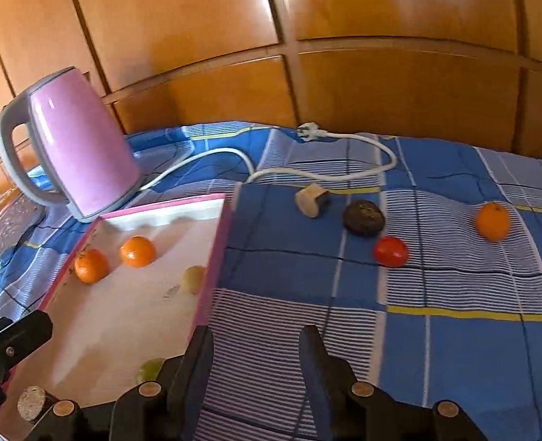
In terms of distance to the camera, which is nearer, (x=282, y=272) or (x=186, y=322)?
(x=186, y=322)

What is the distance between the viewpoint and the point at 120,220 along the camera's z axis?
34.9cm

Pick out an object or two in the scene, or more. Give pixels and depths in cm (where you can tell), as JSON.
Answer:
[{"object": "dark rough fruit", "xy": [363, 217], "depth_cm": 27.1}, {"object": "green fruit", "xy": [150, 369]}, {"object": "checked cloth", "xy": [477, 351], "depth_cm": 15.9}, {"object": "pale chunk", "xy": [312, 202], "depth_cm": 29.9}, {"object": "orange fruit", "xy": [492, 221], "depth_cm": 22.8}, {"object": "red tomato", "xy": [391, 251], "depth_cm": 23.5}]

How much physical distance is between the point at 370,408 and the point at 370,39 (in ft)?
1.489

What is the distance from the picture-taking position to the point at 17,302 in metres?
0.294

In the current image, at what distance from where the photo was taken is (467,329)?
0.579ft

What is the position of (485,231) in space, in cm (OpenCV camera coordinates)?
(21.3, 0.3, 23.6)

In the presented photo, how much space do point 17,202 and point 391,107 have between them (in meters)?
0.725

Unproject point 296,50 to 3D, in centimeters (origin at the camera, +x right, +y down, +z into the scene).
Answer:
(4.3, -26.9, 40.8)

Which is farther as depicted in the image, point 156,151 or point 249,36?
point 156,151

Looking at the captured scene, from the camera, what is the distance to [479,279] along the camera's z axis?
0.207 m

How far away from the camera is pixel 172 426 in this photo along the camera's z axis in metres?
0.058

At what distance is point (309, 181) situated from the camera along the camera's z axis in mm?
349

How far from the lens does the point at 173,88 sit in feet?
1.602

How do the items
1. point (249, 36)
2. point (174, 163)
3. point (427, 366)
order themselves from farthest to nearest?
point (174, 163) > point (249, 36) > point (427, 366)

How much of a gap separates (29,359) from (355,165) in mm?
424

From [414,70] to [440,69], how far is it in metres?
0.042

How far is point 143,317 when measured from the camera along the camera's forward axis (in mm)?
235
